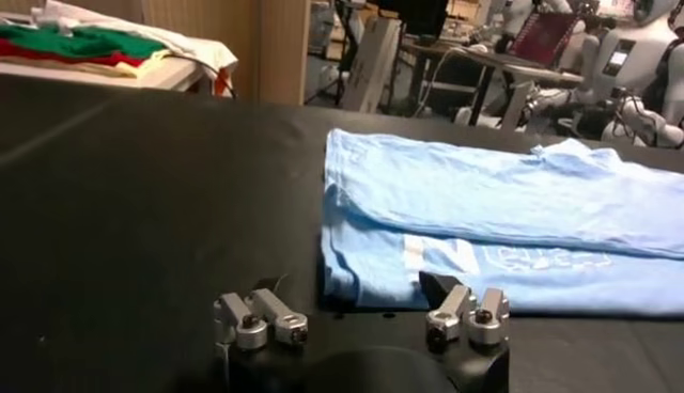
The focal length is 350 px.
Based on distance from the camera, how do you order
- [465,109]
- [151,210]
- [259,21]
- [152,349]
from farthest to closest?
[465,109], [259,21], [151,210], [152,349]

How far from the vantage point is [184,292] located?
215mm

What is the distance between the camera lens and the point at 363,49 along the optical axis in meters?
2.737

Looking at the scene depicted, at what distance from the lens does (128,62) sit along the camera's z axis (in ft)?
1.934

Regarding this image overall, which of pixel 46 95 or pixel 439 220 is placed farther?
pixel 46 95

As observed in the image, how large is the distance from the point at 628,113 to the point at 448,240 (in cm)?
161.0

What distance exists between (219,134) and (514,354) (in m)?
0.374

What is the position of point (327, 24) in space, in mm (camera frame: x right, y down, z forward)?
(-225, -2576, 5190)

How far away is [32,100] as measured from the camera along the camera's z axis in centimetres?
42.8

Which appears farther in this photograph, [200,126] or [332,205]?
[200,126]

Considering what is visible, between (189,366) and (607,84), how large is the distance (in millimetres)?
2165

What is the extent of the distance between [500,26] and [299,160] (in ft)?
9.598

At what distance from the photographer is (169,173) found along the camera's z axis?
0.331m

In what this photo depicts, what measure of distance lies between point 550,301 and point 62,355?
0.962ft

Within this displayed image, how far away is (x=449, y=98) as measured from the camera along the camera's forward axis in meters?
3.834

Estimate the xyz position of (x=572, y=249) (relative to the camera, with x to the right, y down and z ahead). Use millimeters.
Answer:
(204, 46, 309)

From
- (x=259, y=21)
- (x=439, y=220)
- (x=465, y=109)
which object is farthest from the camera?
(x=465, y=109)

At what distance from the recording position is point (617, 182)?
467mm

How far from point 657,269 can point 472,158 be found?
21.4 cm

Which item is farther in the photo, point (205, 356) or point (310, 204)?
point (310, 204)

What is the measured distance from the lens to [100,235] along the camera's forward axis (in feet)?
0.809

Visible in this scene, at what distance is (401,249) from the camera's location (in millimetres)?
272

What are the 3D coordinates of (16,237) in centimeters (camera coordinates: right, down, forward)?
(-21.8, 2.7, 23.3)
